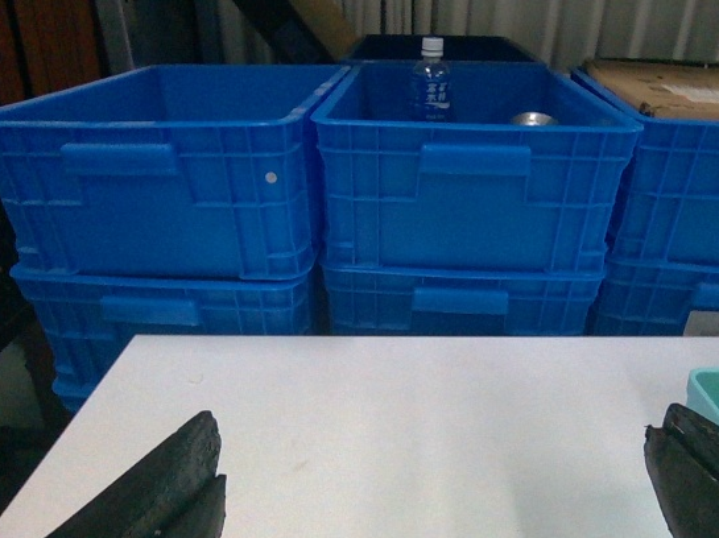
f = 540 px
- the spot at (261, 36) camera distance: 132 cm.
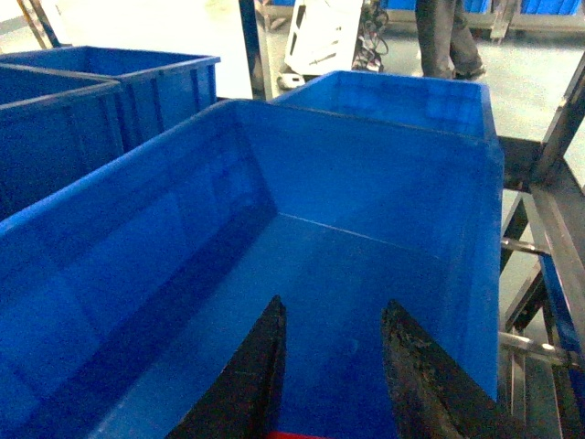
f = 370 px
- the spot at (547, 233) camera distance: 62 cm.
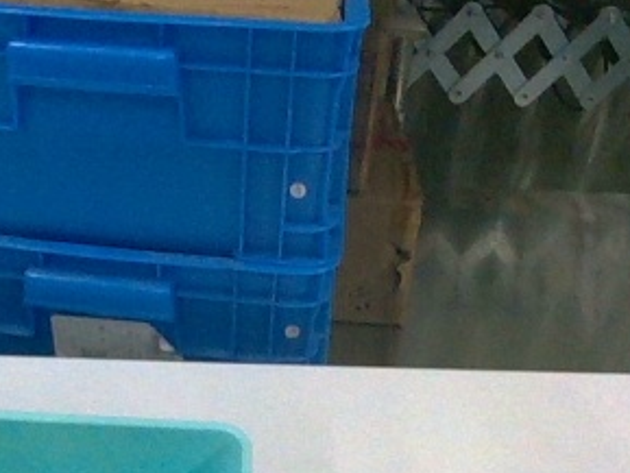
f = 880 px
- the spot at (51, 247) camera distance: 58 cm.
